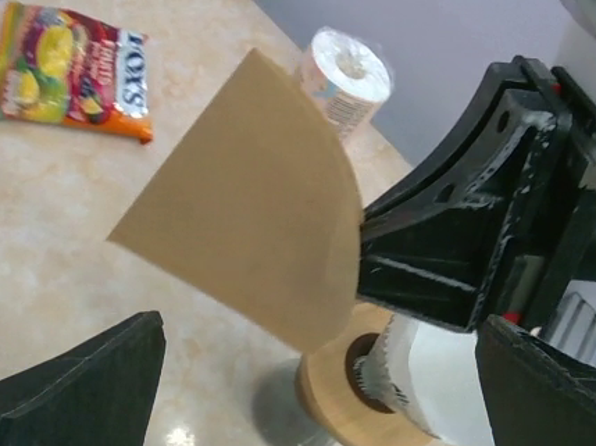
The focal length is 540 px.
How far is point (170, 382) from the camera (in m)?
0.470
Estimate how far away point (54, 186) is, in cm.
50.7
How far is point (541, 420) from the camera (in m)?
0.105
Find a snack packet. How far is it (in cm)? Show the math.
Pixel: (70, 64)
Opposite edges: (65, 125), (82, 14)
Size in the image = sqrt((82 - 65)**2 + (125 - 14)**2) = 112 px
Physical size ~ 11.1 cm
Distance from the camera = focal length * physical size / size in the image = 540 * 11.1 / 112 = 53.5 cm
